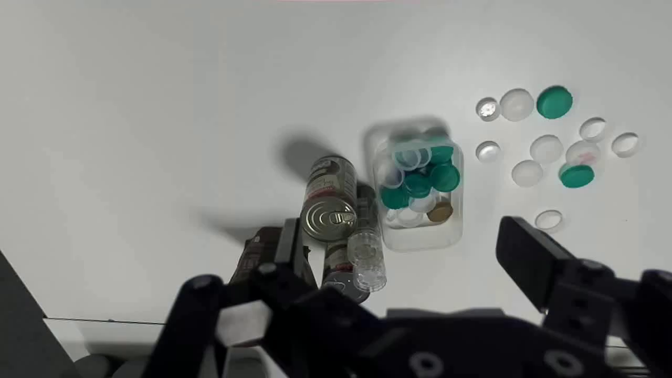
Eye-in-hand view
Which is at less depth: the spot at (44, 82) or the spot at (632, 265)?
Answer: the spot at (44, 82)
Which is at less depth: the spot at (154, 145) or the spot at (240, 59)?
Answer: the spot at (240, 59)
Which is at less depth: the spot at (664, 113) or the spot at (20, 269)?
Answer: the spot at (664, 113)
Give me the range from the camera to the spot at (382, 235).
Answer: 59.4 centimeters
